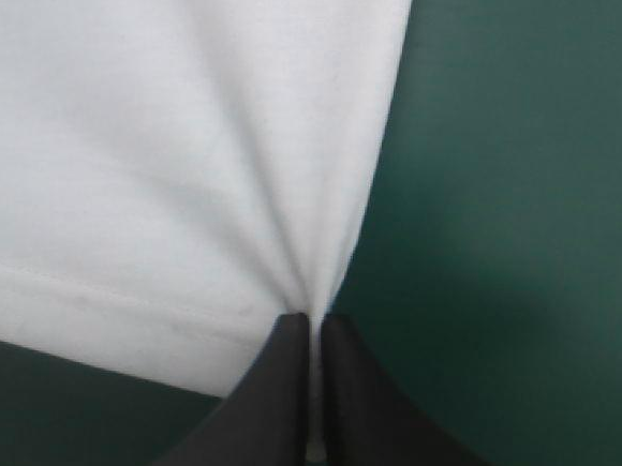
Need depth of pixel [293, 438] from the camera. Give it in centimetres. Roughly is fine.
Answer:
approx. 7 centimetres
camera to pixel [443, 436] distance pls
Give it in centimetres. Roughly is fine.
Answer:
approx. 7 centimetres
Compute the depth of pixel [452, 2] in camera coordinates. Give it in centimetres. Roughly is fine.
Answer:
approx. 15 centimetres
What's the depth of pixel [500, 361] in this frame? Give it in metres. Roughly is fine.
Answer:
approx. 0.16 metres
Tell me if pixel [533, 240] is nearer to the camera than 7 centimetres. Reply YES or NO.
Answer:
NO
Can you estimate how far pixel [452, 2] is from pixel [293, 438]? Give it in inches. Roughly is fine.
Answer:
approx. 5 inches
